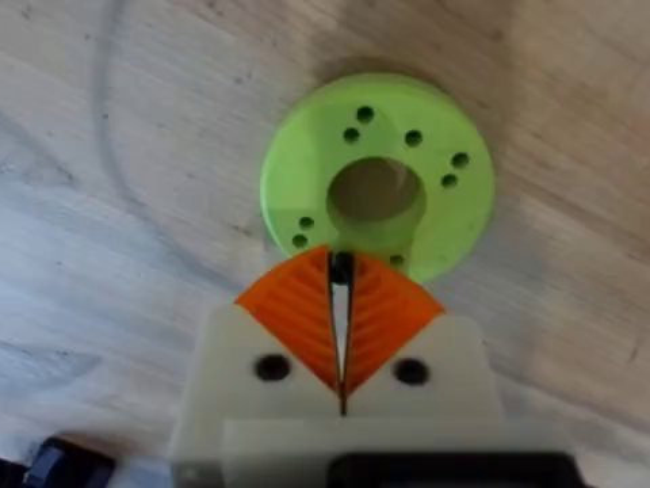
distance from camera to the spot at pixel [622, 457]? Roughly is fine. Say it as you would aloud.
thirty centimetres

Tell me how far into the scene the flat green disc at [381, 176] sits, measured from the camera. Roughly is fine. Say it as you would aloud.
twenty centimetres

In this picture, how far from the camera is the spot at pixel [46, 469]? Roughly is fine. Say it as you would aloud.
thirty centimetres

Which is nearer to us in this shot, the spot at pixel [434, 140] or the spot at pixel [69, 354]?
the spot at pixel [434, 140]

